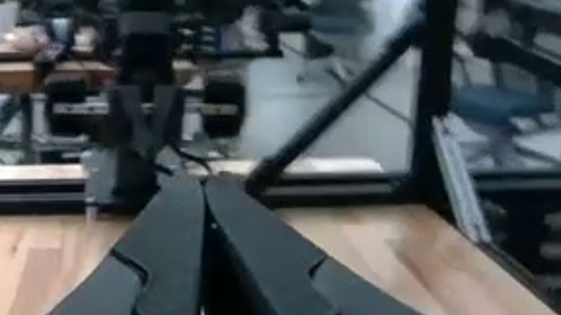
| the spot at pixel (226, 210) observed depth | 3.5 inches |
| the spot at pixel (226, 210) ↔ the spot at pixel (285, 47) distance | 79.5 inches |
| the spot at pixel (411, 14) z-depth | 31.4 inches |
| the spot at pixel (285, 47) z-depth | 81.7 inches |
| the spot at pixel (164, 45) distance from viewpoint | 23.3 inches |
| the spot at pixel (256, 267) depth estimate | 2.9 inches |
